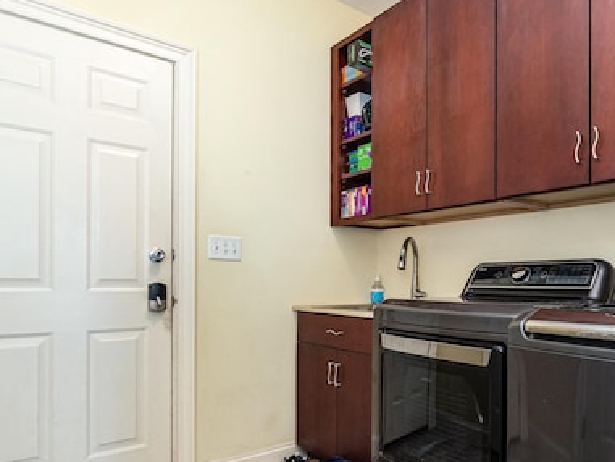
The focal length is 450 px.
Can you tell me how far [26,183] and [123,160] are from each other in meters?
0.37

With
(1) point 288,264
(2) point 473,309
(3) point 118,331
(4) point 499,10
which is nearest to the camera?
(2) point 473,309

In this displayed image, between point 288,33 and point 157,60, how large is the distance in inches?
29.9

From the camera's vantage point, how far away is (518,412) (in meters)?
1.12

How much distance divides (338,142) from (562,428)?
206 cm

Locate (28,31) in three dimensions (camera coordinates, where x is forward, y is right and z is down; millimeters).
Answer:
(2048, -1067, -766)

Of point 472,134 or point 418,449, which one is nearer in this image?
point 418,449

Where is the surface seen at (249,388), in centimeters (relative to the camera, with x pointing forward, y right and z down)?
(237, -29, 83)

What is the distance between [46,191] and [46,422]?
925mm

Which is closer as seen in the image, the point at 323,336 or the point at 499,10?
the point at 499,10

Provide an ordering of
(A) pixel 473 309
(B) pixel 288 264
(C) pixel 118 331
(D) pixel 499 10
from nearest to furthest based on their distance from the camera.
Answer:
(A) pixel 473 309, (D) pixel 499 10, (C) pixel 118 331, (B) pixel 288 264

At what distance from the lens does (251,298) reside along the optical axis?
7.96 feet

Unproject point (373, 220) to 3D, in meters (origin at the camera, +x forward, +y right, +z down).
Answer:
(2.52, 0.38, -0.05)

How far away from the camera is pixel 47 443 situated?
1.92 metres

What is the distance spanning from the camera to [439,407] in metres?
1.40

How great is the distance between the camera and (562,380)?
40.1 inches

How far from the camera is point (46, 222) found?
2.01 m

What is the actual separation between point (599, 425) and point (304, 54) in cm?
240

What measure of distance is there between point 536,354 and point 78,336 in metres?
1.80

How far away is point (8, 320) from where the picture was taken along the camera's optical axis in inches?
75.4

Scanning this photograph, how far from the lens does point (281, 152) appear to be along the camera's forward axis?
8.49ft

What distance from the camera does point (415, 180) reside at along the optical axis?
2137 mm
